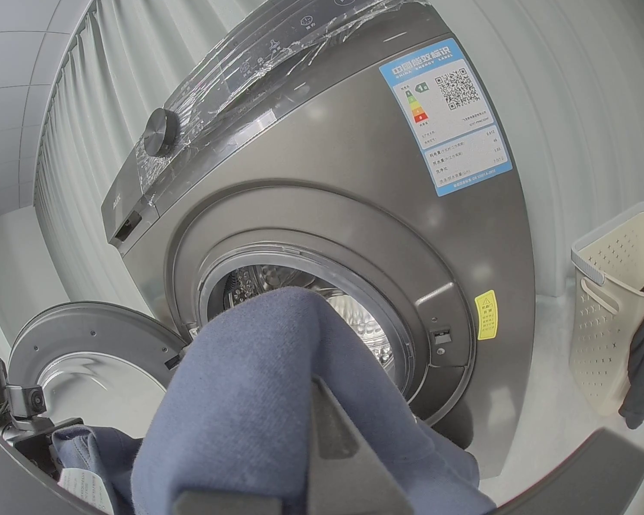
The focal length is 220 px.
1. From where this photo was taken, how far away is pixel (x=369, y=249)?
approx. 208mm
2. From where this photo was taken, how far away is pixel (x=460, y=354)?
approx. 214mm
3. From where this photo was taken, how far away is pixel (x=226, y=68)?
approx. 161mm
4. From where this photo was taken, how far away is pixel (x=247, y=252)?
approx. 244mm
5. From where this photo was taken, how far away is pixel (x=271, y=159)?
approx. 190mm
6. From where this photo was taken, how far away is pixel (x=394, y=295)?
approx. 219mm
